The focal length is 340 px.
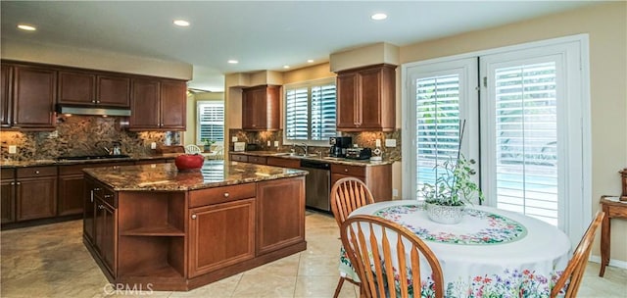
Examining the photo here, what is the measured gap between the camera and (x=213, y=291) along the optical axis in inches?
103

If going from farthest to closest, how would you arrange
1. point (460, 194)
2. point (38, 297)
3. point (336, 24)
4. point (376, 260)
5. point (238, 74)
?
point (238, 74)
point (336, 24)
point (38, 297)
point (460, 194)
point (376, 260)

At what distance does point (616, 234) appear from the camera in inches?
123

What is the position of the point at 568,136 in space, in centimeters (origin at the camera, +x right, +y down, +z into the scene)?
(251, -12, 330)

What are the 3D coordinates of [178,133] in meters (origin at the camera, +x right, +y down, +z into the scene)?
(-2.61, -0.29, 6.50)

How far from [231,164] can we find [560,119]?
3.57m

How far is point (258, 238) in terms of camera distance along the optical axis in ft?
10.1

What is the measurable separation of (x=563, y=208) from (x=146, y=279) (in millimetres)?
3892

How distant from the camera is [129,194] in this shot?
2.65m

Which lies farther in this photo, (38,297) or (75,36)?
(75,36)

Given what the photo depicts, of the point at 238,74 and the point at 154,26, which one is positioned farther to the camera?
the point at 238,74

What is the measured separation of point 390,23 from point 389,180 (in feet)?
7.06

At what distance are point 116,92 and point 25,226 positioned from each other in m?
2.23

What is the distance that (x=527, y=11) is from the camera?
3322 millimetres

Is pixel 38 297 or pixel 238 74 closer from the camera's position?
pixel 38 297

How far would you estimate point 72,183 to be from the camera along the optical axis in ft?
15.5

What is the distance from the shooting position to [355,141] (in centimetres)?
545

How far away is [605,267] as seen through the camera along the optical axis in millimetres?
3066

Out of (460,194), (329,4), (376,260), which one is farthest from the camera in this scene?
(329,4)

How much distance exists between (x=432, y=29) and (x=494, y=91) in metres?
1.00

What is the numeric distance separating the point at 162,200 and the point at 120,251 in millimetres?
483

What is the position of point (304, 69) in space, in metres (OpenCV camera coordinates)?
(-0.17, -1.49, 6.28)

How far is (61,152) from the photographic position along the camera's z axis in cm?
515
